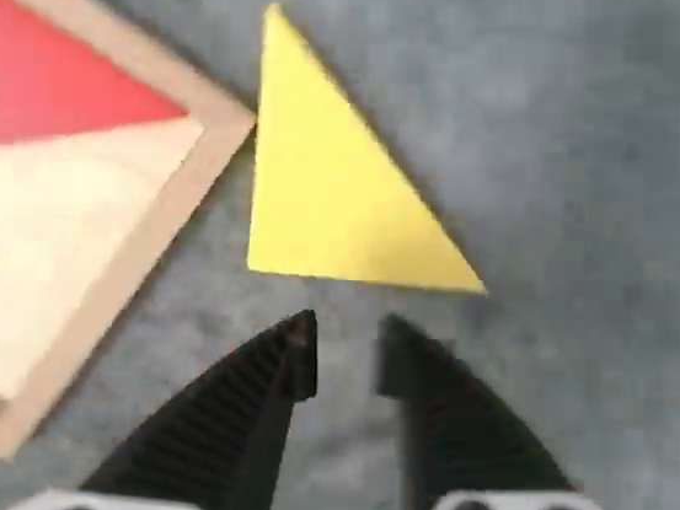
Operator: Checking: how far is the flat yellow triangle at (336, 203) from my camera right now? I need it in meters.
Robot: 0.152 meters
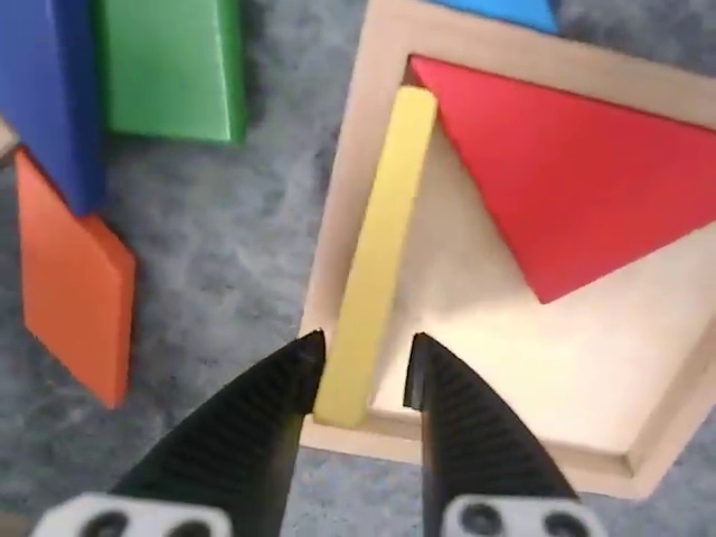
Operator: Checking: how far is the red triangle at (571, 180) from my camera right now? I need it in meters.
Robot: 0.124 meters
